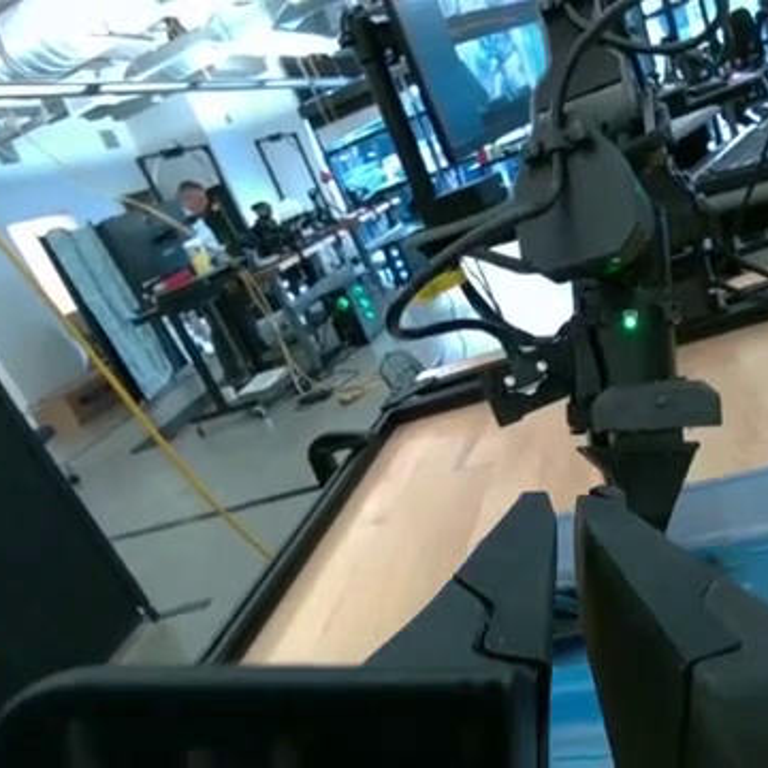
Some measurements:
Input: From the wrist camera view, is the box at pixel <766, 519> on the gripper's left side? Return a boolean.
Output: false
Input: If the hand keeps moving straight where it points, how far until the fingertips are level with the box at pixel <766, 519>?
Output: about 9.7 in
